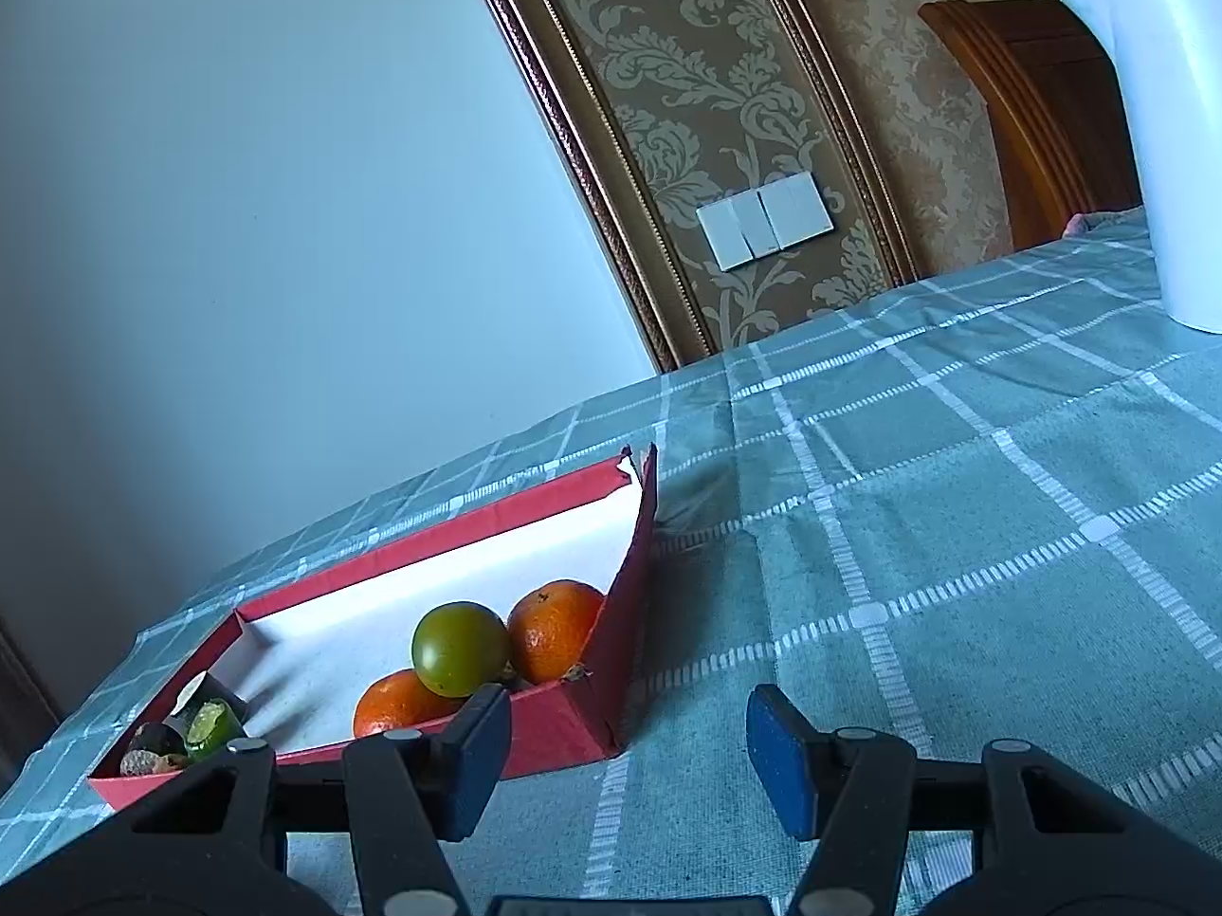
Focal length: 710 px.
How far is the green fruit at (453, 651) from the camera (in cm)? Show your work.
Physical size: about 3.5 cm
Endpoints: (416, 670), (504, 626)
Apparent size = sqrt((504 - 416)^2 + (670 - 626)^2) = 98 px
Depth = focal length * physical size / apparent size = 710 * 3.5 / 98 = 25.4 cm
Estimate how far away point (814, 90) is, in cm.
80.1
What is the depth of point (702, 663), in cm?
24.4
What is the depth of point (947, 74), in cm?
86.2
